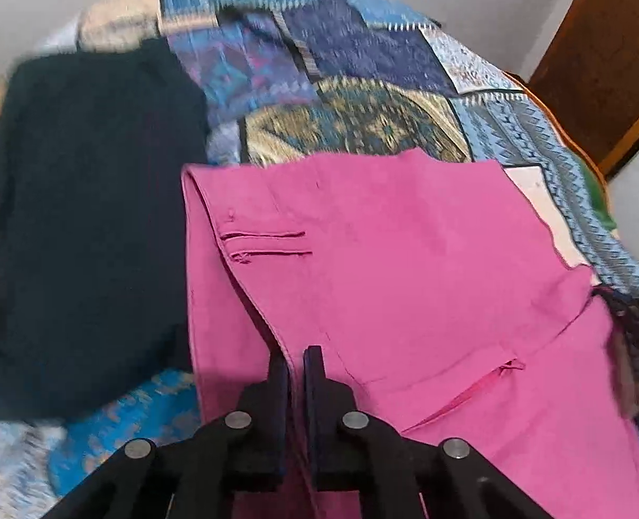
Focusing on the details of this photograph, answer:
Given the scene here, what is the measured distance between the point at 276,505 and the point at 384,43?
511mm

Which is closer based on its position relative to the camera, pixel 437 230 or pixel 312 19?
pixel 437 230

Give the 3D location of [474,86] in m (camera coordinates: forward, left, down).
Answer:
(0.367, -0.218, -0.241)

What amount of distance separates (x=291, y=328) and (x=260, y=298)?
0.018 metres

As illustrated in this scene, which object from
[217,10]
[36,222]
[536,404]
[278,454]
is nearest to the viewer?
[278,454]

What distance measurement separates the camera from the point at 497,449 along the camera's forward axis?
0.385 feet

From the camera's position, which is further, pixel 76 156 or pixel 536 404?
pixel 76 156

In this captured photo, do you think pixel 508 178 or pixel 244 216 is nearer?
pixel 244 216

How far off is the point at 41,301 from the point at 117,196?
8.3 centimetres

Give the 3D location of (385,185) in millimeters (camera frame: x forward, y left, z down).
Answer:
(209, -44, -49)

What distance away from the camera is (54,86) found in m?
0.178

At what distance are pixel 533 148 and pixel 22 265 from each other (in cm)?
52.6

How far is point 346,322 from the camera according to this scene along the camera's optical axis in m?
0.143

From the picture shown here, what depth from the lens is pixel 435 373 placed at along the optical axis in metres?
0.137

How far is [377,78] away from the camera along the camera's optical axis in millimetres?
368

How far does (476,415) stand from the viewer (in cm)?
12.8

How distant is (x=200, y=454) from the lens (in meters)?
0.058

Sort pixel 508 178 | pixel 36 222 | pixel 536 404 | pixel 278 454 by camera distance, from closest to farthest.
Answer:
pixel 278 454 → pixel 536 404 → pixel 36 222 → pixel 508 178

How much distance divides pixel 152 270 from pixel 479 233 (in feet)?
0.719

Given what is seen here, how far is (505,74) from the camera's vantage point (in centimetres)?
38.8

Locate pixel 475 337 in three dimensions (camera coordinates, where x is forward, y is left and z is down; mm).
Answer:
(160, -86, 41)

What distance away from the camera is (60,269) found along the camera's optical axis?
15.1 cm

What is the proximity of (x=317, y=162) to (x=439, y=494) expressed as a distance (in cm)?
18.4
